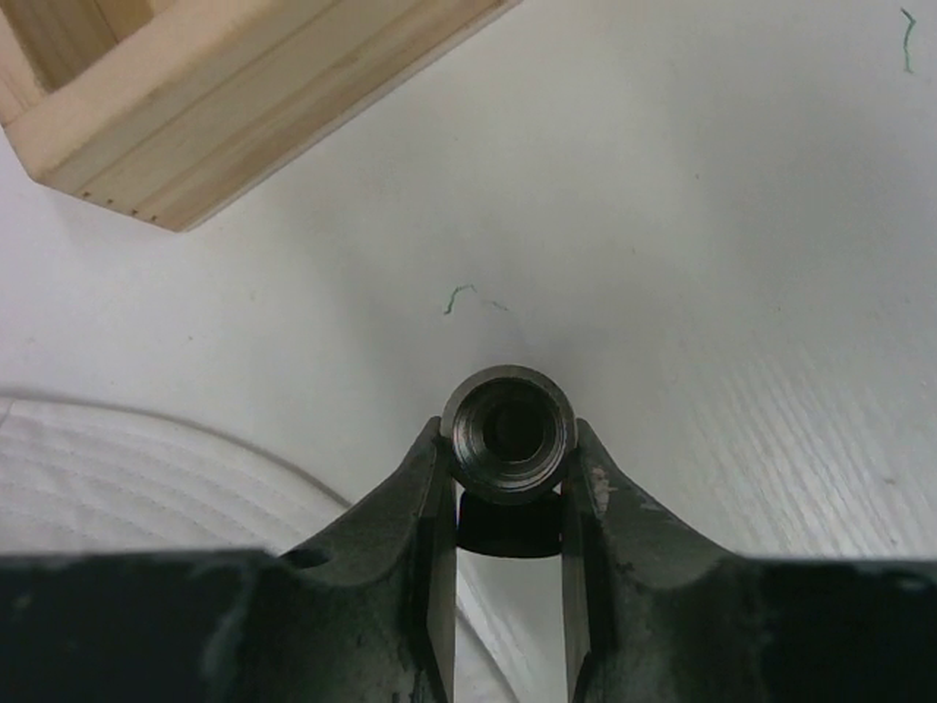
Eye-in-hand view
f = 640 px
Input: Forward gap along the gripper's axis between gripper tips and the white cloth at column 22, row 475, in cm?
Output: 0.6cm
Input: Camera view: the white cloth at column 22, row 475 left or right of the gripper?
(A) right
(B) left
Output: B
